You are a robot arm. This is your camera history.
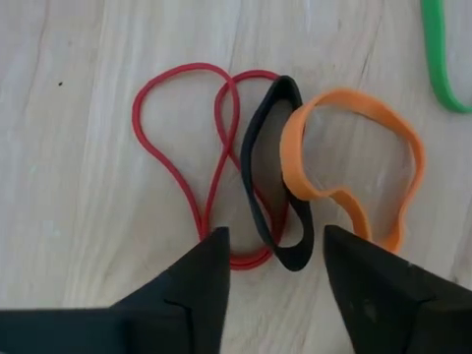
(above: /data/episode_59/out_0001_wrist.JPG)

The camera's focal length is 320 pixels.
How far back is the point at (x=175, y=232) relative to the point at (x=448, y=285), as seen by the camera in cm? 6.0 centimeters, approximately.
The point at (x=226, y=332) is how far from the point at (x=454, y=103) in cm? Best guess: 11.9 centimeters.
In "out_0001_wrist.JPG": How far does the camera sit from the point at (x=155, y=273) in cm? 12.4 centimeters or so.
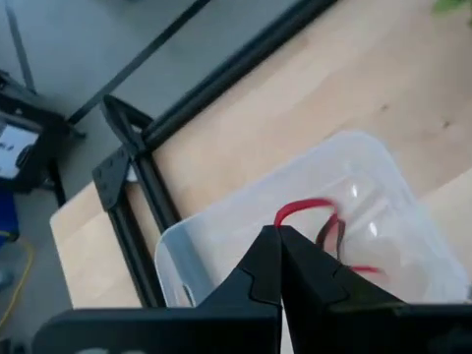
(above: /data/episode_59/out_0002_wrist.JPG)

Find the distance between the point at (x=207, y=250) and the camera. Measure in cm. That's 34.1 centimeters.
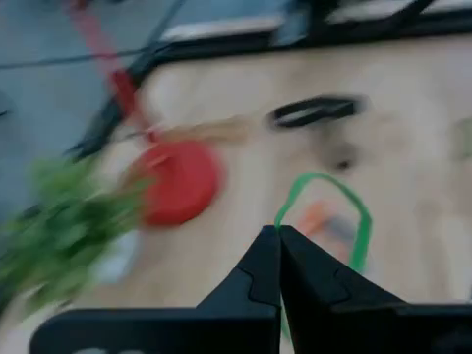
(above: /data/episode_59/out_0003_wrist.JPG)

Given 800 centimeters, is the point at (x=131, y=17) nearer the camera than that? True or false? True
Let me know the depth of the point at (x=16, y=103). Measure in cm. 270.9 centimeters or so.
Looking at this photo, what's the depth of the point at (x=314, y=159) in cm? Approximately 44.8 centimeters.
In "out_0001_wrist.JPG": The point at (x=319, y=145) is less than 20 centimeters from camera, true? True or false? True
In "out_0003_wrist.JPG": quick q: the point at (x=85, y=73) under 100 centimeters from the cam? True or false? False
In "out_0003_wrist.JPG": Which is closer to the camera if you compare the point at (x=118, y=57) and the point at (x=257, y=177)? I'd say the point at (x=257, y=177).
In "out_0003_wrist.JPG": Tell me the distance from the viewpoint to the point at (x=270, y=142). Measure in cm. I'd estimate 48.9 centimeters.
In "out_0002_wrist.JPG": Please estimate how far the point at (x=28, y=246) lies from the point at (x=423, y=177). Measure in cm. That's roughly 181.6 centimeters.
